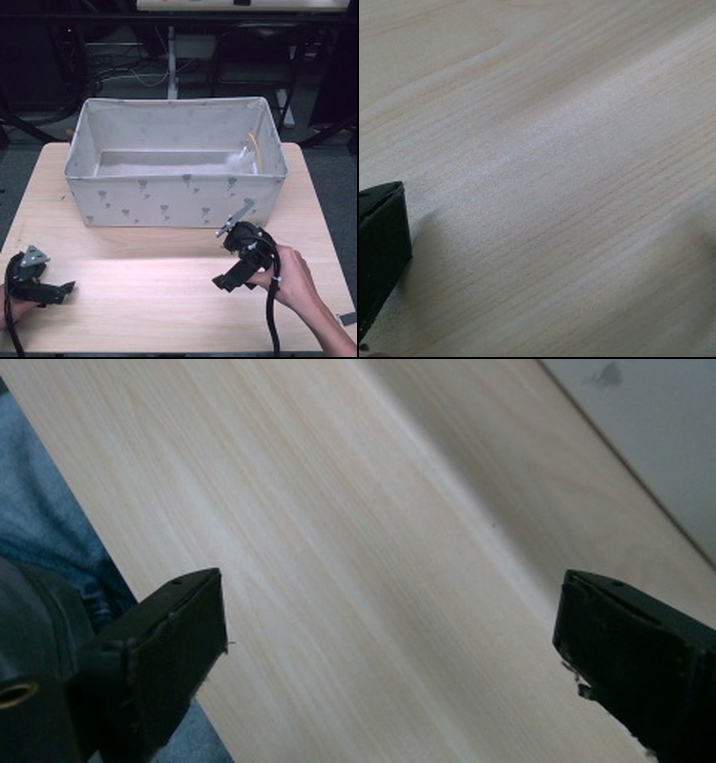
Input: Would you say the table at pixel (355,553) lies more than 20 in from where the camera is?
Output: no
Input: Would you say the spot at pixel (431,649) lies more than 10 in from where the camera is?
Output: no
Input: Would you say the spot at pixel (433,503) lies more than 12 in from where the camera is?
Output: no
Input: Would you say the spot at pixel (232,374) lies more than 21 in from where the camera is?
Output: no
Input: Would you say the spot at pixel (247,669) lies more than 10 in from where the camera is?
Output: no
Input: Would you say the spot at pixel (551,509) lies more than 10 in from where the camera is?
Output: no
Input: Between the spot at pixel (372,538) and the table at pixel (355,553), what's the distance, in inches?
Output: 0.5
